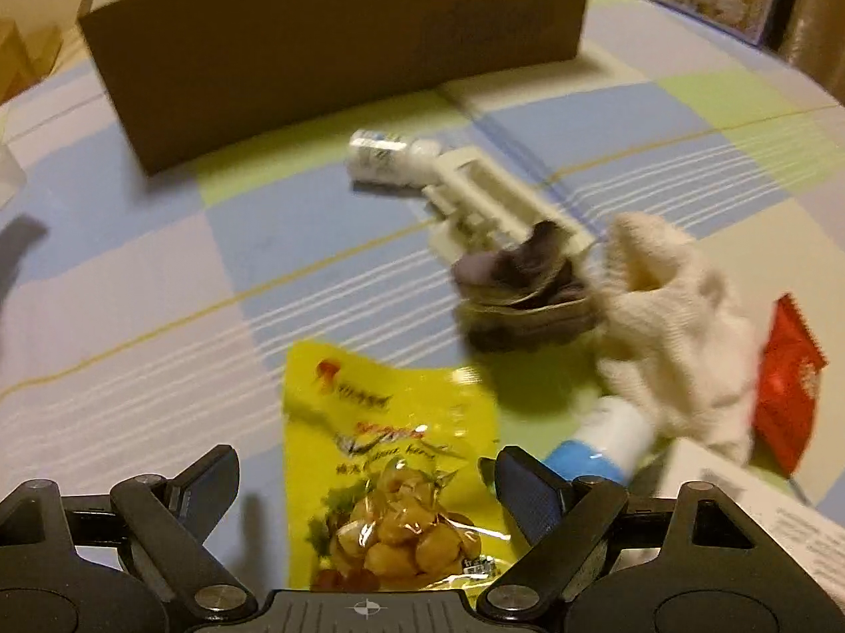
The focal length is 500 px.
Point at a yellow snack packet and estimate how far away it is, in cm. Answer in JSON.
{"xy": [391, 503], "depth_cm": 14.1}
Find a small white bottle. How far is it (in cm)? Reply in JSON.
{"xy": [380, 158], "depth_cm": 23.9}
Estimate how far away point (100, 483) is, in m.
0.17
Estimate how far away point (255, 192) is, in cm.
25.6
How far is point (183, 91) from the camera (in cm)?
24.4
